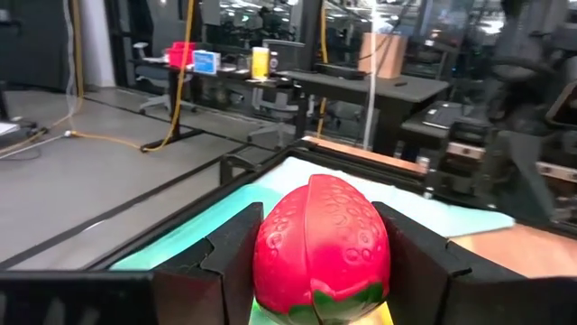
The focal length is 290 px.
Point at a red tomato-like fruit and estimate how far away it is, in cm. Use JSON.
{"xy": [321, 263], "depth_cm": 7.3}
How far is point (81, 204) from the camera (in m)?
1.800
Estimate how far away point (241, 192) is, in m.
0.393
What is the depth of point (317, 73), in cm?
106.0
